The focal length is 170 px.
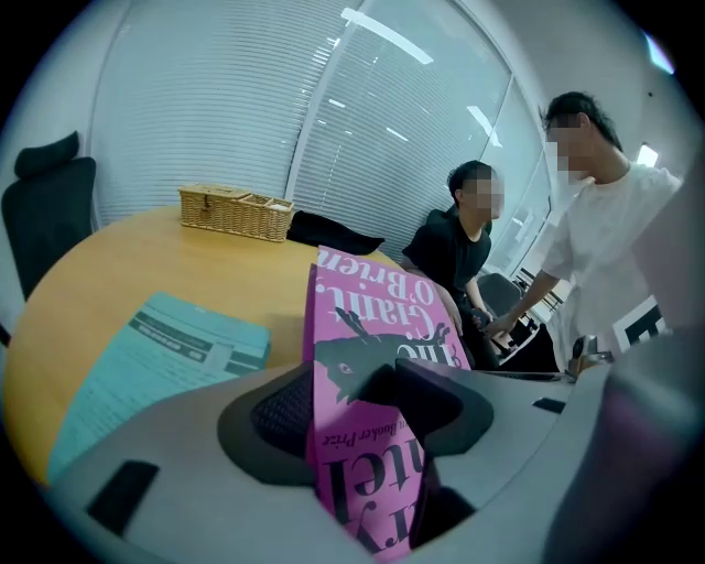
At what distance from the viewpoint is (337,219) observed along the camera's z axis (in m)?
0.80

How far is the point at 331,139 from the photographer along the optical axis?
0.56 m

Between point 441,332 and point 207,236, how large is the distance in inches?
19.02

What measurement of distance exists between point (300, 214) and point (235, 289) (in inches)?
15.42

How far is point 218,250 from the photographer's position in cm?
29.1

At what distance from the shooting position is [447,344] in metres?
0.13

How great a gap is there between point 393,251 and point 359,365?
1024 millimetres

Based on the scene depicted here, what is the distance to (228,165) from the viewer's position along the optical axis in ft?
1.55

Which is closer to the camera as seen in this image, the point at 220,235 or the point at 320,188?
the point at 220,235

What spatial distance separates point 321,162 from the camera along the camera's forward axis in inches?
23.91

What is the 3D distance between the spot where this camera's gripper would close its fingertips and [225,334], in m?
0.14

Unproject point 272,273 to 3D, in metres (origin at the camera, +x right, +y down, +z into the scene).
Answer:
(-0.154, -0.015, 0.298)

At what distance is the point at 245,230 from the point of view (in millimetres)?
363

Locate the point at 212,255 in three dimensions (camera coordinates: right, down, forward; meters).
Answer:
(-0.282, -0.054, 0.272)

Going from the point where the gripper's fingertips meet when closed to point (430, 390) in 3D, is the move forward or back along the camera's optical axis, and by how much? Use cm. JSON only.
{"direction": "back", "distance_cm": 4.9}

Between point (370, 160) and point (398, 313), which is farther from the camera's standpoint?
point (370, 160)

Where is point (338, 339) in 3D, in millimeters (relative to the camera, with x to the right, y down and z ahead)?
(-9, 36, 99)

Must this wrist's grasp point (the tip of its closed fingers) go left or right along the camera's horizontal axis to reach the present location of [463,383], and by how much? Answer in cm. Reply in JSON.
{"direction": "right", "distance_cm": 3.4}

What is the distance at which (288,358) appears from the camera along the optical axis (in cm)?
18.1

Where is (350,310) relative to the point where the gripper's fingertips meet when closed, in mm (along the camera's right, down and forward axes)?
(-10, -34, 2)

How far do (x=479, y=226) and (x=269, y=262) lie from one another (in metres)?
0.75

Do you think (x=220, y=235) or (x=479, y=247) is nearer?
(x=220, y=235)

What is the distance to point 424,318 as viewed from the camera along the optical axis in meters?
0.13

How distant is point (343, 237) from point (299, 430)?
513 mm

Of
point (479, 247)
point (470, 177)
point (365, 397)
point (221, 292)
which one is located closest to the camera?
point (365, 397)

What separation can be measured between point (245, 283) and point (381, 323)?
244mm

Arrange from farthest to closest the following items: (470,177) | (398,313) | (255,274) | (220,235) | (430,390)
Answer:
(470,177) → (220,235) → (255,274) → (398,313) → (430,390)
